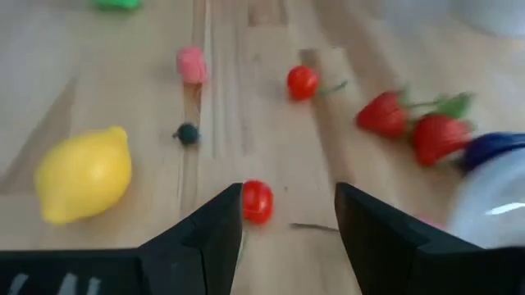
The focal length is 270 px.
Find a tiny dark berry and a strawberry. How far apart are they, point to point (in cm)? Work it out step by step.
Tiny dark berry: at (189, 135), depth ≈ 18.4 cm
Strawberry: at (441, 138), depth ≈ 17.5 cm
Offset in the image plane ≈ 16.9 cm
Depth offset = 18.4 − 17.5 = 0.9 cm
Distance = √(offset in the image plane² + depth offset²) = √(16.9² + 0.9²) = 16.9 cm
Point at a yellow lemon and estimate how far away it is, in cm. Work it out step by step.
Pixel: (83, 174)
Edges: (75, 136), (93, 215)
Size in the image = √((93 − 75)² + (215 − 136)²) = 81 px
Real size ≈ 4.5 cm
Depth = focal length × real size ÷ size in the image = 270 × 4.5 ÷ 81 = 15.0 cm
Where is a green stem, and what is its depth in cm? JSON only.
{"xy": [323, 93], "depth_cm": 22.4}
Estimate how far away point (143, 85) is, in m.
0.221
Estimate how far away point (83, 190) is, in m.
0.137
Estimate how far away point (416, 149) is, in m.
0.191
